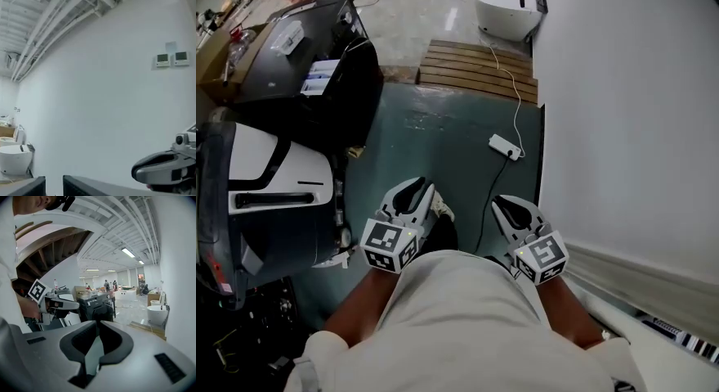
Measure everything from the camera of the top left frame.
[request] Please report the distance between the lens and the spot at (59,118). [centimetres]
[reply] That's 130.7 centimetres.
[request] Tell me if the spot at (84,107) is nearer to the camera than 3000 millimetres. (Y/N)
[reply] Y.
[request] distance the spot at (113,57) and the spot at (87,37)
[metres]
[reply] Estimated: 0.560 metres.
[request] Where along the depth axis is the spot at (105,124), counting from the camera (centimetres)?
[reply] The depth is 84.1 centimetres.
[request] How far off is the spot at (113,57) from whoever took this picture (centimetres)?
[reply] The spot at (113,57) sits about 95.7 centimetres away.
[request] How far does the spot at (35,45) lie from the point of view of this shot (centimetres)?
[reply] About 190.2 centimetres from the camera.
